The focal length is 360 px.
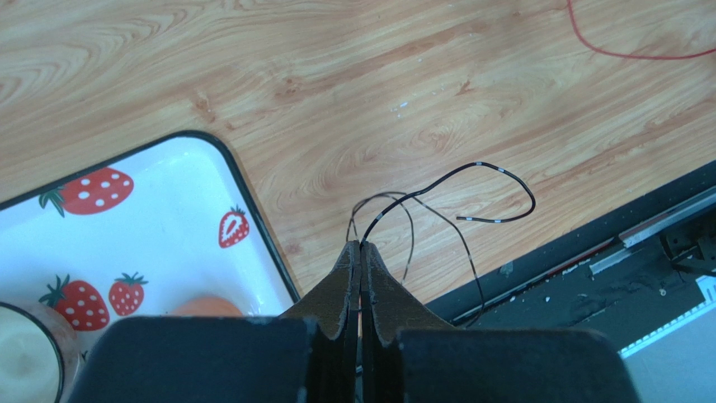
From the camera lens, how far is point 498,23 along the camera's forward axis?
0.418 meters

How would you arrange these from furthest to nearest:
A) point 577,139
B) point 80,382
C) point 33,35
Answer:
point 577,139
point 33,35
point 80,382

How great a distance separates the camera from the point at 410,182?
15.80 inches

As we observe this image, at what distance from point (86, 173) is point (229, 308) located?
18.5 centimetres

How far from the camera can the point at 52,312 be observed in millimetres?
309

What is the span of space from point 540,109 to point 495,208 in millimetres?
130

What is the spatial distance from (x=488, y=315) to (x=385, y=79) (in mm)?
289

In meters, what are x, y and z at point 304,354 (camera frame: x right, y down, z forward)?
(-0.005, 0.014, 0.033)

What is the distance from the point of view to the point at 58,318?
31.1 centimetres

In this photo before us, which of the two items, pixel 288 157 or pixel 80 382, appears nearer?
pixel 80 382

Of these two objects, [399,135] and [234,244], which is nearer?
[234,244]

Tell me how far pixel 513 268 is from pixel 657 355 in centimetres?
21.3

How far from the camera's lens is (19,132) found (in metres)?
0.346

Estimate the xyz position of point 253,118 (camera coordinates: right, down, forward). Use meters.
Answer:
(-0.115, -0.090, 0.378)

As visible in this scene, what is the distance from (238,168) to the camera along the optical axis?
14.18 inches

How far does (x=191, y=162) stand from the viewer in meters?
0.361

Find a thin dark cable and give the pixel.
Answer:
(512,176)

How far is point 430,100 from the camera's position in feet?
1.330
